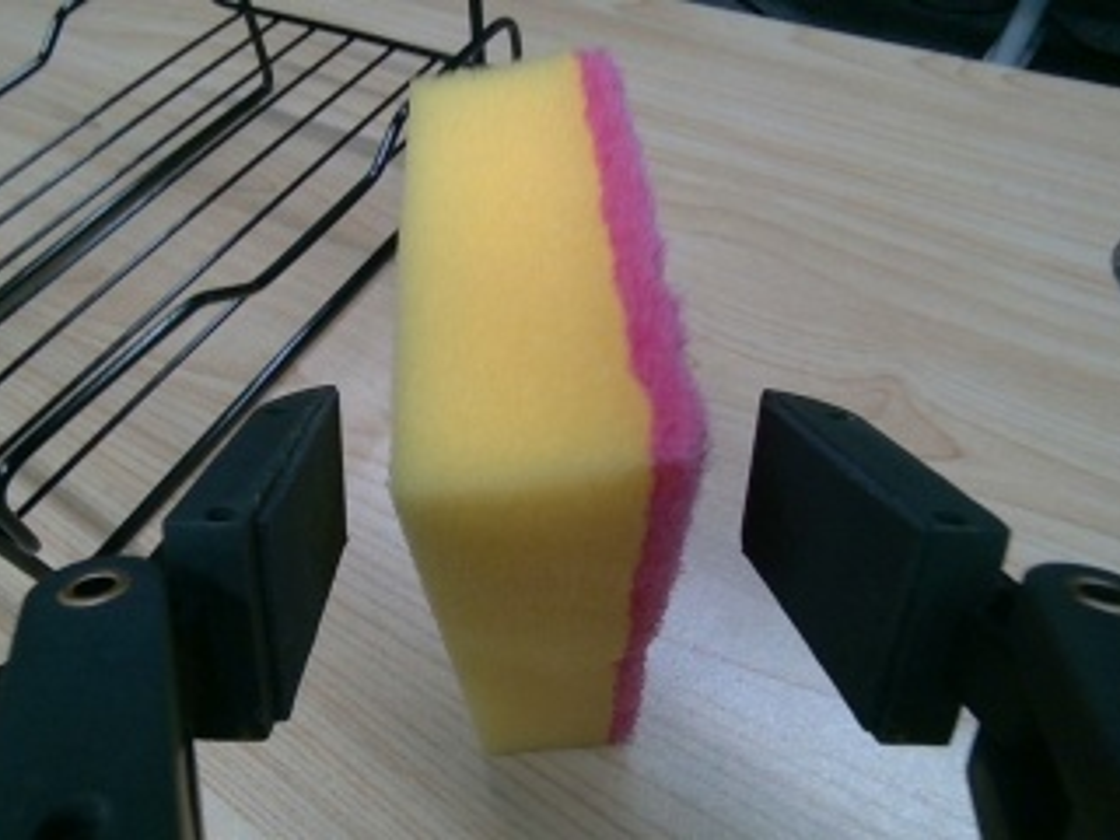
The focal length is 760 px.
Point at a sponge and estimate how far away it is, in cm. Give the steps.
Position in the image: (533, 383)
Opposite edges: (393, 402), (701, 402)
Apparent span = 701 - 393 = 308 px
Physical span ≈ 2.9 cm
Depth = focal length * physical span / apparent span = 760 * 2.9 / 308 = 7.2 cm
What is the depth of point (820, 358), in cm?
20.6
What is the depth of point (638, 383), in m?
0.07
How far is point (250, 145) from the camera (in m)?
0.29
